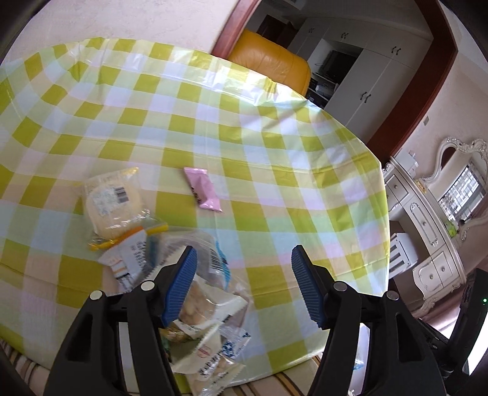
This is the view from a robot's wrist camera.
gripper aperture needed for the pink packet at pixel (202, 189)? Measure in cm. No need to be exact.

3 cm

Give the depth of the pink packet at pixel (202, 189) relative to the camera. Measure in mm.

258 mm

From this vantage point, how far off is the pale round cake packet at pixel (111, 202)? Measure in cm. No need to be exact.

16 cm

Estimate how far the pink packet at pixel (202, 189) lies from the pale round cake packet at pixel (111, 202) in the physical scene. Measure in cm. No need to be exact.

13 cm

